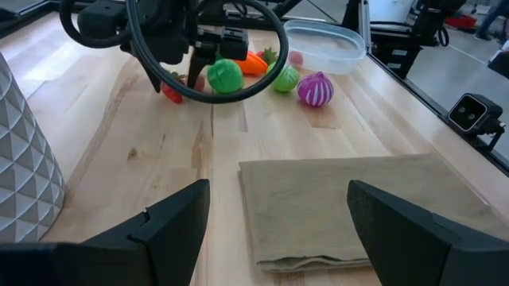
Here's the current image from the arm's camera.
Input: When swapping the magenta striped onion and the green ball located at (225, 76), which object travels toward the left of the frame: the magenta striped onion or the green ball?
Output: The magenta striped onion.
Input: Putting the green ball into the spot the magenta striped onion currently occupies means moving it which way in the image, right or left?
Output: Right.
